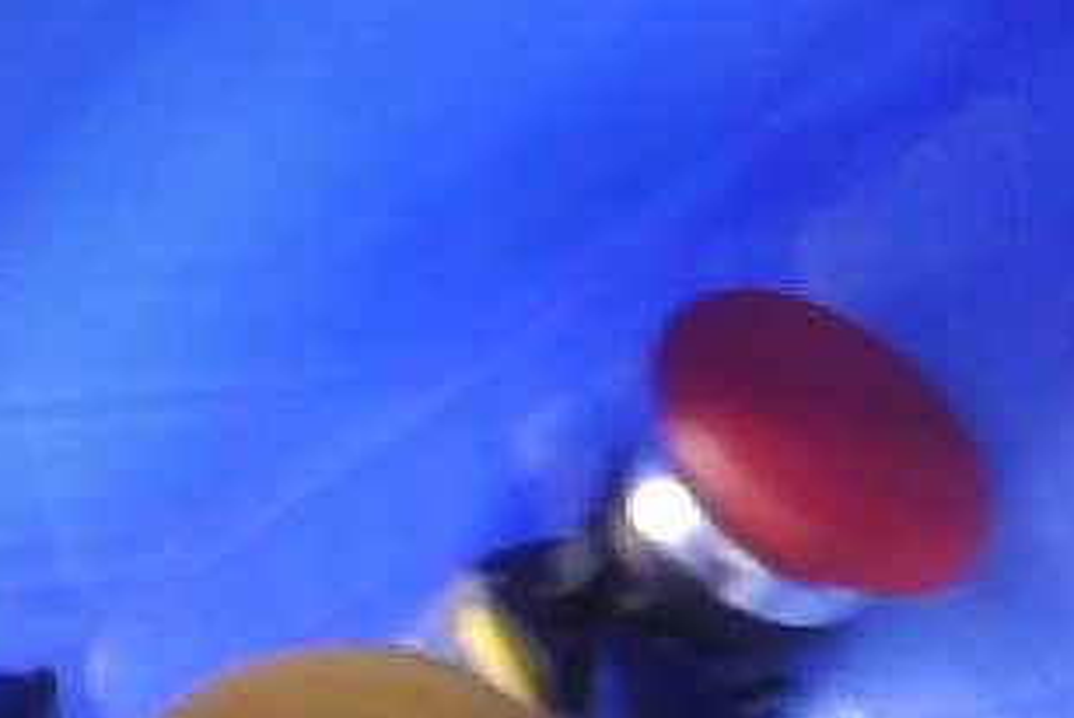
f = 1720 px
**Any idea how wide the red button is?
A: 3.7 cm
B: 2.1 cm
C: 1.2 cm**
A

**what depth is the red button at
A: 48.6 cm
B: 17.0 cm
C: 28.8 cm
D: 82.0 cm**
B

